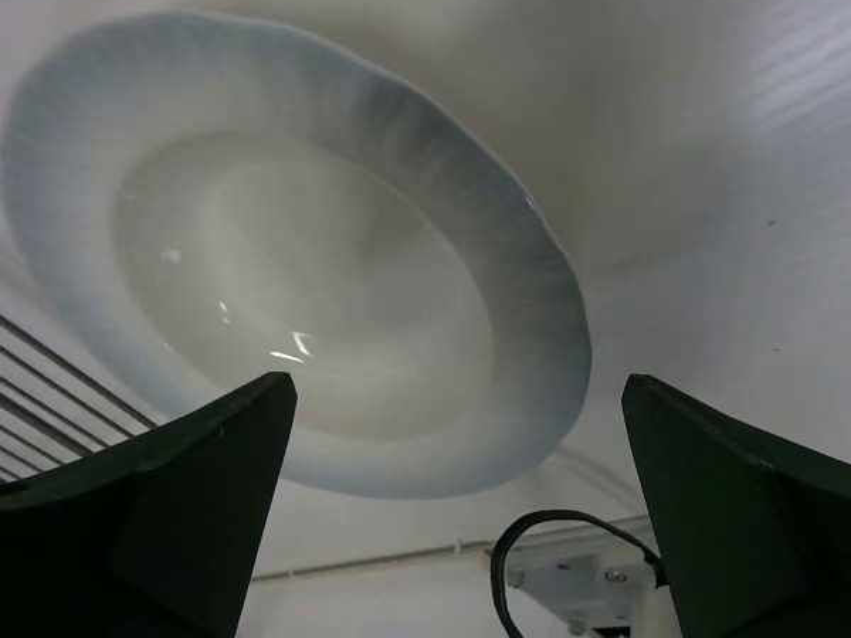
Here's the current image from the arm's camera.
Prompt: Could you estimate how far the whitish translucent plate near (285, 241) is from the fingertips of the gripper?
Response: 8.7 centimeters in a straight line.

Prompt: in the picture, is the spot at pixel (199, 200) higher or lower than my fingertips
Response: The spot at pixel (199, 200) is higher in the picture.

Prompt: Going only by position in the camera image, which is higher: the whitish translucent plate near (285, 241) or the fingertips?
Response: In the camera image, the whitish translucent plate near (285, 241) appears higher than the fingertips.

